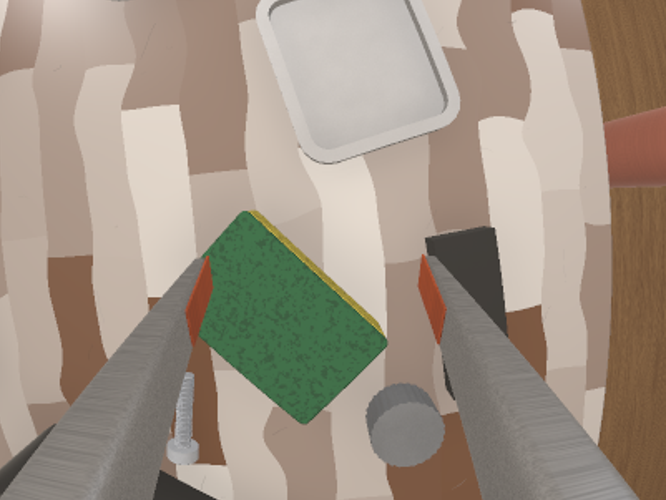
Question: Say how far pixel [40, 304] is from the cap at pixel [404, 426]. (Unit: mm)
Answer: about 227mm

Question: In three-dimensional space, how far apart are the sponge at pixel [284, 319] and the bolt at pixel [183, 442], in mm?
Answer: about 106mm

Question: is the camera less than 300mm away from the bolt at pixel [183, 442]
Answer yes or no.
Answer: yes

Question: So how far is the tray at pixel [357, 62] from pixel [650, 264], in mm?
Answer: about 1002mm

Question: How much greater is the camera distance to pixel [40, 304] than to the sponge at pixel [284, 319], in mm?
Answer: about 33mm

Question: Can you measure pixel [509, 269] to pixel [465, 115], in mm?
Answer: about 91mm

Question: Camera-to-pixel [449, 243] range, in mm?
Answer: about 229mm

